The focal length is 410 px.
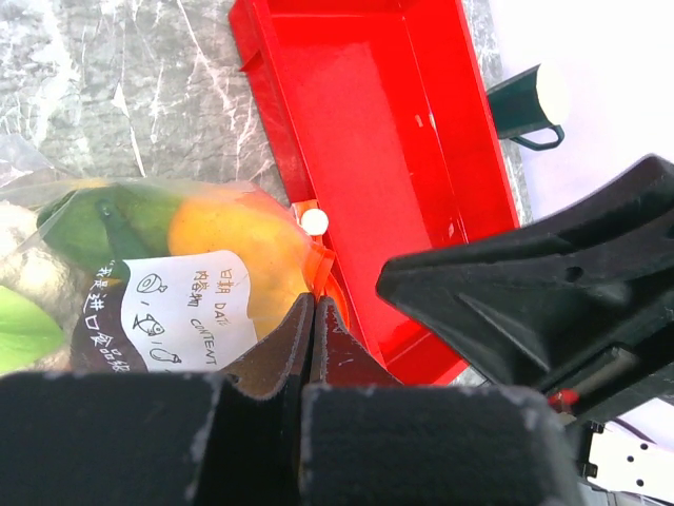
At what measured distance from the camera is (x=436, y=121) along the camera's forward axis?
0.553 m

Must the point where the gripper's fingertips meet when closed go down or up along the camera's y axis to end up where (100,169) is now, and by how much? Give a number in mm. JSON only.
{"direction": "up", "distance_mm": 87}

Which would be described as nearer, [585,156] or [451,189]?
[451,189]

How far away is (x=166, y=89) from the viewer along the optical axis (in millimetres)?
360

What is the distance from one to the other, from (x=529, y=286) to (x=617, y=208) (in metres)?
0.045

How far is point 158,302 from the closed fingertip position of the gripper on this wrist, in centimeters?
6.8

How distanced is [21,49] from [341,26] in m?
0.316

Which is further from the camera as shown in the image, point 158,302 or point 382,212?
point 382,212

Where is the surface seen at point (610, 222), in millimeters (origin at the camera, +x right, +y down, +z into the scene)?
(106, -13, 158)

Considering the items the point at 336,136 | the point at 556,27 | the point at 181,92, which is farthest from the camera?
the point at 556,27

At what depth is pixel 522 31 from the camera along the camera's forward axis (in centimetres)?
68.1

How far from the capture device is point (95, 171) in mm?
323

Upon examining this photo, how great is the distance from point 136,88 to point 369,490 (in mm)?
393

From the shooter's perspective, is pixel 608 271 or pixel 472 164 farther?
pixel 472 164

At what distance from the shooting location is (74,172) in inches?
12.38

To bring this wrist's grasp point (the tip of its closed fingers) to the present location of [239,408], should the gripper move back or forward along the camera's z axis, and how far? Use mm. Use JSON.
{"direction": "back", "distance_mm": 107}

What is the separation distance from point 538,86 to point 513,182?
7.70 inches

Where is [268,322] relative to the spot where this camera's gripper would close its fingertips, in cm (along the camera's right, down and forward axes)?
(-2.0, 0.8, 0.8)

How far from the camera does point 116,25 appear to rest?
339mm

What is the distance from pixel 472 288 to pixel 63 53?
34.9cm

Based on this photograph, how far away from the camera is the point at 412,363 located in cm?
47.2

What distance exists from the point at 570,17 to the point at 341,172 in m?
0.476

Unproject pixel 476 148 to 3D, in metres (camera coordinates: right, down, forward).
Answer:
(0.181, -0.138, 0.527)

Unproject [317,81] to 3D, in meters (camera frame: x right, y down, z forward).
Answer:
(-0.020, -0.191, 0.450)

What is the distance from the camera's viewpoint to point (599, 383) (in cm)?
15.8

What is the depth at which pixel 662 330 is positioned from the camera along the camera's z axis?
0.142 m

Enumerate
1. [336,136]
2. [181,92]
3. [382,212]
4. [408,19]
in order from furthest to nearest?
[408,19], [382,212], [336,136], [181,92]
